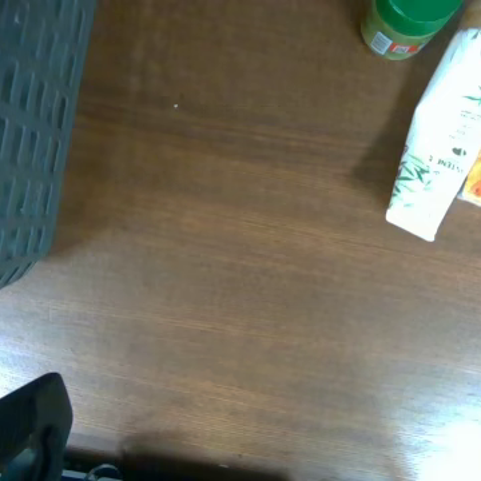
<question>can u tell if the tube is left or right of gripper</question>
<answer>right</answer>
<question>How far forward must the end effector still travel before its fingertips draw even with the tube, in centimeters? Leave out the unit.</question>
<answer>32.3</answer>
